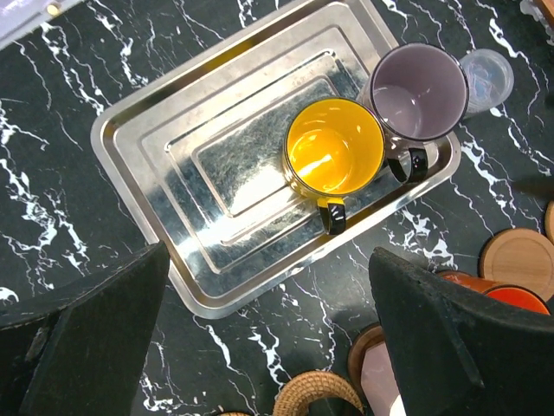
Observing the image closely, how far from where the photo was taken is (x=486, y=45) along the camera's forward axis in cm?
39.1

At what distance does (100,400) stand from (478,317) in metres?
0.099

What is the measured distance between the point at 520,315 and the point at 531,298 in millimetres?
273

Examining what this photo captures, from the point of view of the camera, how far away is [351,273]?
376 millimetres

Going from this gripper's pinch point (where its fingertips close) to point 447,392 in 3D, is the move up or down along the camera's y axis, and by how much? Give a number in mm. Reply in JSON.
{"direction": "down", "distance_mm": 26}

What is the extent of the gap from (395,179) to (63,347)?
0.361 metres

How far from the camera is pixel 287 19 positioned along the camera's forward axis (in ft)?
1.250

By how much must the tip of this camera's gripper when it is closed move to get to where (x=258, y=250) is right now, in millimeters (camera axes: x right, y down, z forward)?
(-12, 26, 225)

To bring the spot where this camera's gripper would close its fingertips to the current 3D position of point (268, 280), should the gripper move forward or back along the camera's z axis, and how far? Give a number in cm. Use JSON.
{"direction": "forward", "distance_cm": 21.5}

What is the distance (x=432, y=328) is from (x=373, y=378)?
0.925 ft

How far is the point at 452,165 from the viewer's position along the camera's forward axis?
1.223 feet

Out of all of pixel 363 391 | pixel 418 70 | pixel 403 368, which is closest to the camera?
pixel 403 368

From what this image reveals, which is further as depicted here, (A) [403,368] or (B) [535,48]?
(B) [535,48]

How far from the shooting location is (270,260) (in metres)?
0.374

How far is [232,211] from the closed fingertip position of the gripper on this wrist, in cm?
23.0

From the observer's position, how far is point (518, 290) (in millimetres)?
285

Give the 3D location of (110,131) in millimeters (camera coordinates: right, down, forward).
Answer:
(-177, -87, 372)

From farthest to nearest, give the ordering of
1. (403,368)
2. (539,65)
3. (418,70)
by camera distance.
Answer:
(539,65), (418,70), (403,368)

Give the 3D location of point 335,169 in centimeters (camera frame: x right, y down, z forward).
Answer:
(7.0, -4.4, 37.1)

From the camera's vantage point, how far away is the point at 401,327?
11.1cm

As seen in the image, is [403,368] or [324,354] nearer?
[403,368]

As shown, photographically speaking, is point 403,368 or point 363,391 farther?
point 363,391

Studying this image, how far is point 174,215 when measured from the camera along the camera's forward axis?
373 millimetres

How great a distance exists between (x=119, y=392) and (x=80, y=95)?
0.371 meters

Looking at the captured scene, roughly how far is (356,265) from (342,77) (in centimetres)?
21.3

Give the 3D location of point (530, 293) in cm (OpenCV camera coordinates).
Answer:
(22.0, 7.0, 28.5)

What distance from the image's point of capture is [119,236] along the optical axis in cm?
37.2
